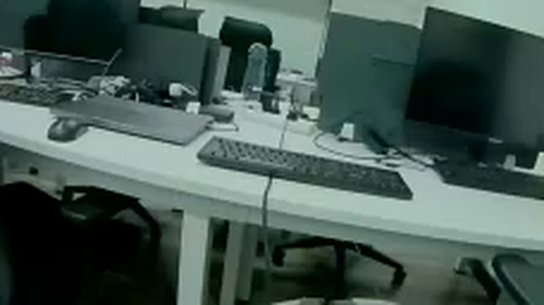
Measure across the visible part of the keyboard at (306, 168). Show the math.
Actual size ≈ 43.8 cm
Opposite edges: (202, 149), (408, 188)
Size in the image = √((408 − 202)² + (188 − 149)²) = 210 px
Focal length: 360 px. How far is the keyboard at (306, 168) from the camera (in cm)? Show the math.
Distance from the camera = focal length × actual size / size in the image = 360 × 43.8 / 210 = 75.1 cm
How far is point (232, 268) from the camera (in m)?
1.28
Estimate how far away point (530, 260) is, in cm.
63.5
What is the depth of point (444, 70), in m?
1.04
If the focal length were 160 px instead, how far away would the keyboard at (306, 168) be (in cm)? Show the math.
Distance from the camera = focal length × actual size / size in the image = 160 × 43.8 / 210 = 33.4 cm
